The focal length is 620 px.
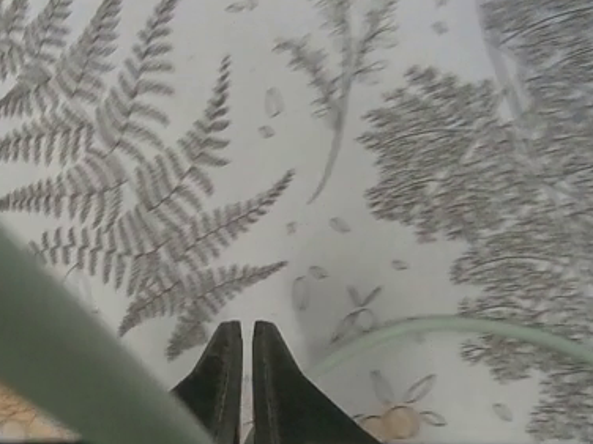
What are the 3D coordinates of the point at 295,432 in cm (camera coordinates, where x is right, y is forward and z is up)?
(0.0, 7.9, -2.7)

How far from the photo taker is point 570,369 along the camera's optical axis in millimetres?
173

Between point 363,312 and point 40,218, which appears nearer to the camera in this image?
point 363,312

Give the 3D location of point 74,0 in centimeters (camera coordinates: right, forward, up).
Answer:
(-7.7, 21.3, 7.6)

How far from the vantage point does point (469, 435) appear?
17.7cm

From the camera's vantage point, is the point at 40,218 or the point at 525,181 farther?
the point at 40,218

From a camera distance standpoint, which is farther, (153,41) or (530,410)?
(153,41)

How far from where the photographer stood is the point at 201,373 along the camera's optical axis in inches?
4.08

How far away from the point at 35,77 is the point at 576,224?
7.11 inches

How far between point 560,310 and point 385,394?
54 millimetres

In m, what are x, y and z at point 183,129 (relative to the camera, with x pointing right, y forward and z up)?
(-0.037, 0.201, 0.030)

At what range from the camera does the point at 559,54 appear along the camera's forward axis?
18.0 centimetres

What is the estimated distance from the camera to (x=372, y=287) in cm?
18.6

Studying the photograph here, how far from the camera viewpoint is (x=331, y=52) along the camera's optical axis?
19.4 cm

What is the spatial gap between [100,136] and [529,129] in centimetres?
13.5

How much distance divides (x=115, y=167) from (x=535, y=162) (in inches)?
5.12

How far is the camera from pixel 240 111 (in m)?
0.20

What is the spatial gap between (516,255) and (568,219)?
1.7 centimetres

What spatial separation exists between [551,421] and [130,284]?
0.13 meters

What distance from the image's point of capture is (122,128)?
0.21 metres

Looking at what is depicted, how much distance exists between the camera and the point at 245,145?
197 mm
